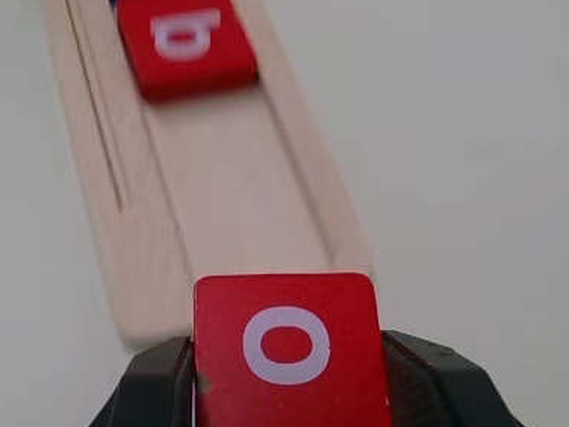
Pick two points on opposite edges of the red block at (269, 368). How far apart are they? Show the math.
Real size ~ 3.0 cm
Endpoints: (198, 371), (384, 364)
Size in pixels = sqrt((384 - 198)**2 + (371 - 364)**2) = 186 px
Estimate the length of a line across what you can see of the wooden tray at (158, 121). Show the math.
Real size ~ 6.4 cm
Endpoints: (73, 142), (297, 89)
Size in pixels = sqrt((297 - 73)**2 + (142 - 89)**2) = 230 px
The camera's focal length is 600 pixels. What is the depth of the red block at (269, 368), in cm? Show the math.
Depth = focal length * real size / size in pixels = 600 * 3.0 / 186 = 9.7 cm
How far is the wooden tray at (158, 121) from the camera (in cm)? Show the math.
Depth = focal length * real size / size in pixels = 600 * 6.4 / 230 = 16.7 cm
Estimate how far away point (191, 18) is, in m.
0.162
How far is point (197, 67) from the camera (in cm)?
15.7
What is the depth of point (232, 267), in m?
0.146
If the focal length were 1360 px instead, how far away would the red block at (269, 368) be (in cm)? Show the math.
Depth = focal length * real size / size in pixels = 1360 * 3.0 / 186 = 21.9 cm
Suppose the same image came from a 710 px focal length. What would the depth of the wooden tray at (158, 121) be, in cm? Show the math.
Depth = focal length * real size / size in pixels = 710 * 6.4 / 230 = 19.8 cm
